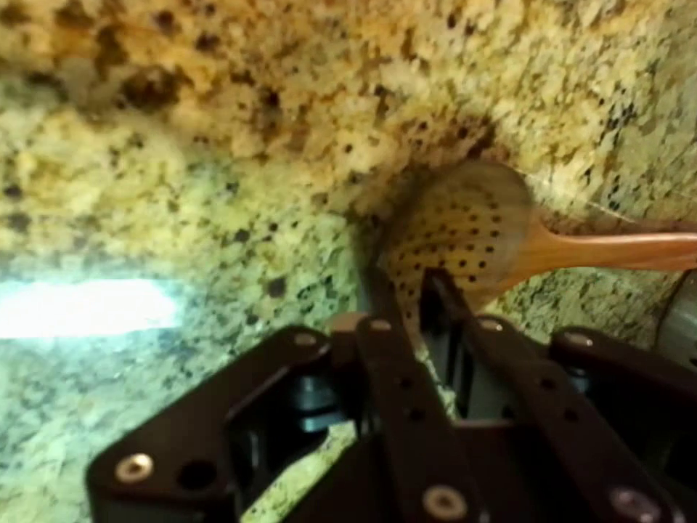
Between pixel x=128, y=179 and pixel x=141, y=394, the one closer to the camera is pixel x=128, y=179.
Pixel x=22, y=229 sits 13.6 centimeters from the camera.
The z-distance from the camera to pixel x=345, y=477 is 8.1 centimeters.
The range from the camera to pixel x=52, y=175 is 13.4 centimeters.
